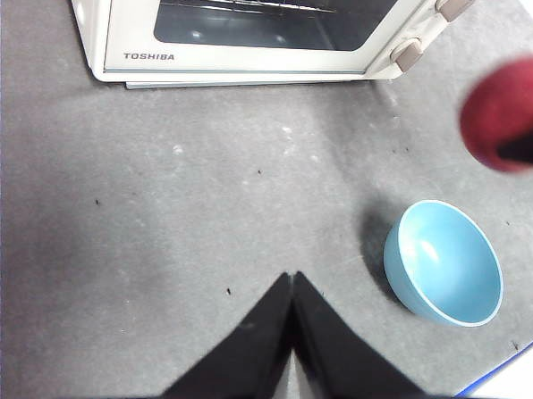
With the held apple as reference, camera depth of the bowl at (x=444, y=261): farther.
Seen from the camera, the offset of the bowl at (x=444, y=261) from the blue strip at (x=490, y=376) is 3.5 cm to the left, 10.9 cm up and 2.6 cm forward.
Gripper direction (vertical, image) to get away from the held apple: down.
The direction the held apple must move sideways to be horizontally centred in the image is left.
